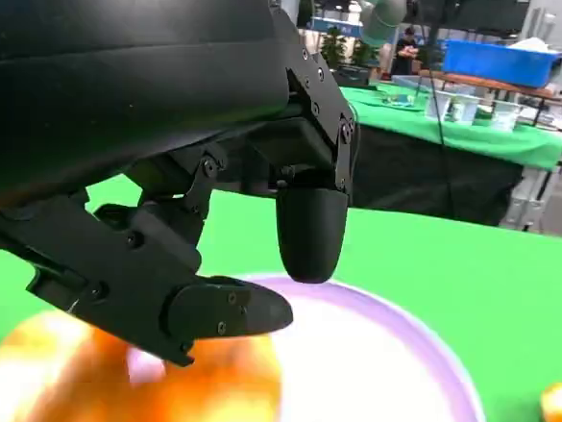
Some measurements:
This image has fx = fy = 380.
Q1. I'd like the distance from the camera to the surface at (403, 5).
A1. 130.7 cm

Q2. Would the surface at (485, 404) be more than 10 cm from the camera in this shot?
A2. yes

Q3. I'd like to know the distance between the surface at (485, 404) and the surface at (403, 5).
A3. 140.5 cm

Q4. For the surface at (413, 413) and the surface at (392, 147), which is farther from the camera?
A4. the surface at (392, 147)

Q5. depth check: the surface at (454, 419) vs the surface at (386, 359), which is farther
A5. the surface at (386, 359)

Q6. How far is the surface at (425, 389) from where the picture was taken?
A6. 20.8 cm

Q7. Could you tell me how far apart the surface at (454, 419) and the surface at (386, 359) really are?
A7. 5.1 cm

